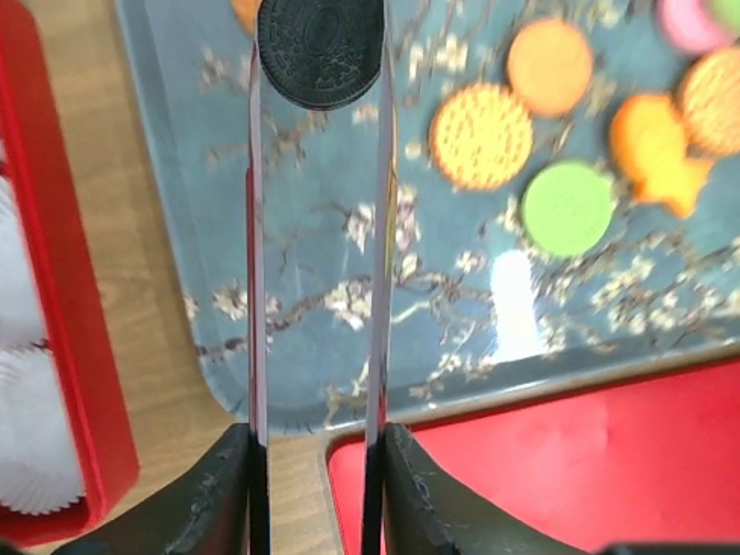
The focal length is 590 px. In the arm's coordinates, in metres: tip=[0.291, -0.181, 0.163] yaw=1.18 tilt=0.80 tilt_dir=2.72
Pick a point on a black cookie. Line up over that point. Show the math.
Black cookie: pixel (320, 35)
Where the gripper would land: (312, 378)
Offset right in the image ≈ 0.001 m
Offset up in the image ≈ 0.092 m
Image right, in the arm's axes = (cos(yaw), sin(yaw)) = (cos(1.18), sin(1.18)) = (0.381, 0.925)
Image up, in the arm's axes = (-sin(yaw), cos(yaw)) = (-0.925, 0.381)
Move = offset right · image right + offset up · image up = 0.001 · (0.381, 0.925) + 0.092 · (-0.925, 0.381) = (-0.085, 0.036) m
Goal = tip + move = (0.291, -0.181) + (-0.085, 0.036) = (0.206, -0.145) m
Length of the move = √((-0.085)² + 0.036²) = 0.092 m
Lined up before the move (within 0.02 m)? 0.092 ≥ 0.02, so no
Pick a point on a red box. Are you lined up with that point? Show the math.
Red box: pixel (64, 302)
Where the gripper would land: (312, 378)
Offset right in the image ≈ -0.105 m
Offset up in the image ≈ 0.038 m
Image right, in the arm's axes = (cos(yaw), sin(yaw)) = (cos(1.18), sin(1.18)) = (0.381, 0.925)
Image up, in the arm's axes = (-sin(yaw), cos(yaw)) = (-0.925, 0.381)
Move = offset right · image right + offset up · image up = -0.105 · (0.381, 0.925) + 0.038 · (-0.925, 0.381) = (-0.075, -0.083) m
Goal = tip + move = (0.291, -0.181) + (-0.075, -0.083) = (0.216, -0.264) m
Length of the move = √((-0.075)² + (-0.083)²) = 0.112 m
Lined up (within 0.02 m)? 0.112 ≥ 0.02, so no
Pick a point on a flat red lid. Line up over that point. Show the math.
Flat red lid: pixel (593, 470)
Where the gripper would land: (312, 378)
Offset right in the image ≈ 0.150 m
Offset up in the image ≈ -0.053 m
Image right, in the arm's axes = (cos(yaw), sin(yaw)) = (cos(1.18), sin(1.18)) = (0.381, 0.925)
Image up, in the arm's axes = (-sin(yaw), cos(yaw)) = (-0.925, 0.381)
Move = offset right · image right + offset up · image up = 0.150 · (0.381, 0.925) + (-0.053) · (-0.925, 0.381) = (0.106, 0.119) m
Goal = tip + move = (0.291, -0.181) + (0.106, 0.119) = (0.397, -0.062) m
Length of the move = √(0.106² + 0.119²) = 0.159 m
Lined up before the move (within 0.02 m)? 0.159 ≥ 0.02, so no
